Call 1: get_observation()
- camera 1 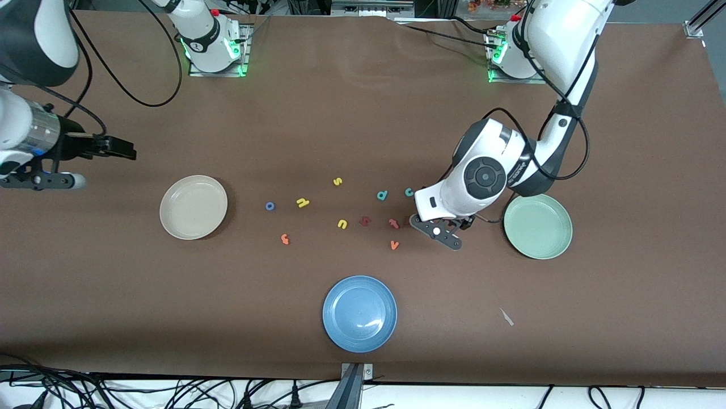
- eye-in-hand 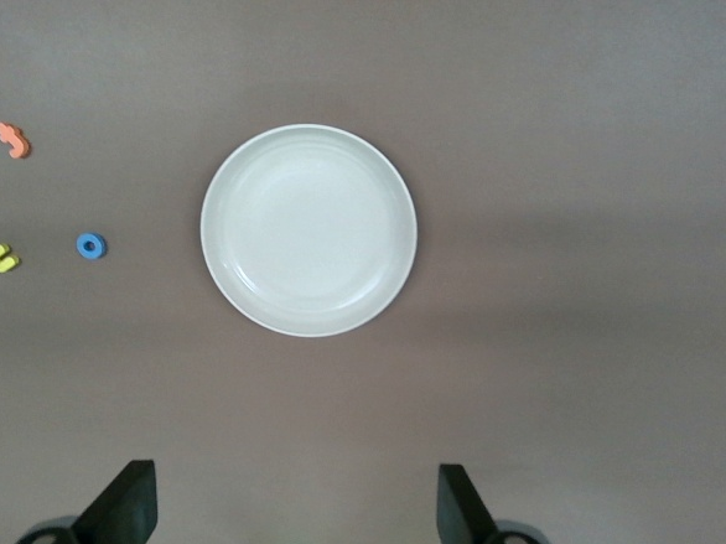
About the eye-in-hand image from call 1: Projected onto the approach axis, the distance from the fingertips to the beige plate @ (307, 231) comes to 12 inches.
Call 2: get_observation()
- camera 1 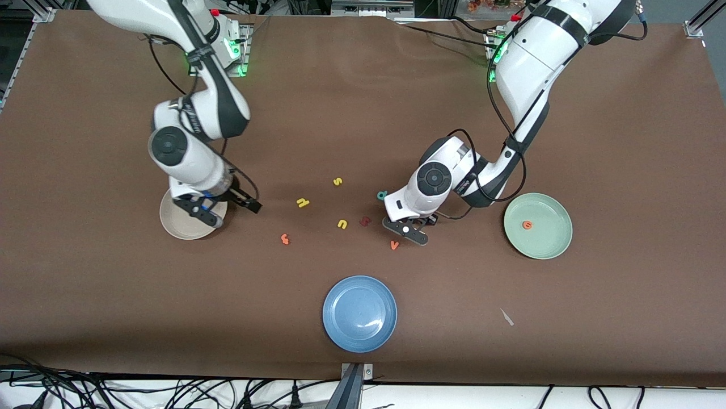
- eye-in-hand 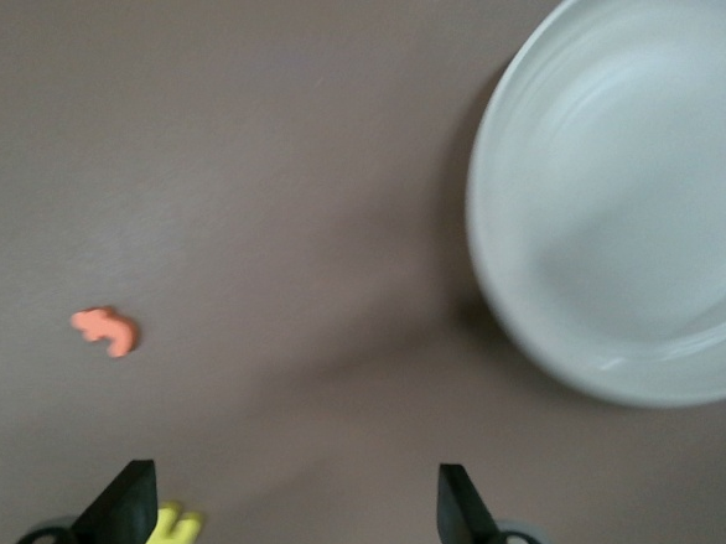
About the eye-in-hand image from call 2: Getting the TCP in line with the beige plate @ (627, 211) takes 6 inches to the right and 4 inches up.
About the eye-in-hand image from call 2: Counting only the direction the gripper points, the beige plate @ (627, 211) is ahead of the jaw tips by 3 inches.
